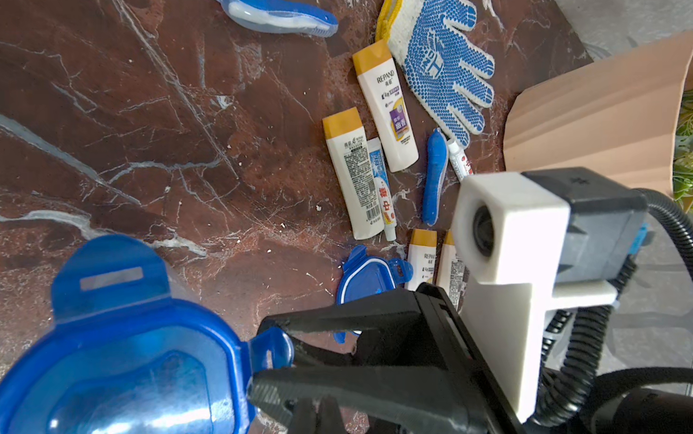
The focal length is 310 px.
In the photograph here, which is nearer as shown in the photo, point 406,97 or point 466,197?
point 466,197

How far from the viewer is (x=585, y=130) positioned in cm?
41.5

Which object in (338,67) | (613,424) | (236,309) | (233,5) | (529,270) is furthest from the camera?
(338,67)

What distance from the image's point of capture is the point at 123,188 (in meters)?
0.21

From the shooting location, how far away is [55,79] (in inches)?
7.24

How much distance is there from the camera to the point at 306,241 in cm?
30.7

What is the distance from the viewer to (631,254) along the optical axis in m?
0.12

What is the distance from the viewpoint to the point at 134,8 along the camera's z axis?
209 mm

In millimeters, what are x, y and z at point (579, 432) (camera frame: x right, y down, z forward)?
(109, 96, 155)

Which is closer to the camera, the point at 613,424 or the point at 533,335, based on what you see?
the point at 533,335

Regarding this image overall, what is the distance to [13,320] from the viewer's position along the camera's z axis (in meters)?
0.17

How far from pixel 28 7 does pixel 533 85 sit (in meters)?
0.63

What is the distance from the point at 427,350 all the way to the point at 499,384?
3.1cm

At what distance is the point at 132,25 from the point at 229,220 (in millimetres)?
144

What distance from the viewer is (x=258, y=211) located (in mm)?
274

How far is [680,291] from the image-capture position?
631mm

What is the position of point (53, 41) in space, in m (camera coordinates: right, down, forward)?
(-0.182, -0.102, 0.182)

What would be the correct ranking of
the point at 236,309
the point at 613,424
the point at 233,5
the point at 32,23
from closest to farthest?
the point at 613,424, the point at 32,23, the point at 233,5, the point at 236,309

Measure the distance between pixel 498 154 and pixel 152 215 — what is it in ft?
1.58

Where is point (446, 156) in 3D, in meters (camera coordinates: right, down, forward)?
(0.119, -0.067, 0.402)

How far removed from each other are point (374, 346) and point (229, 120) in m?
0.20

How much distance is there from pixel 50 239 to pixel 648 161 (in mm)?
550

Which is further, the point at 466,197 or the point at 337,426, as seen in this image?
the point at 466,197
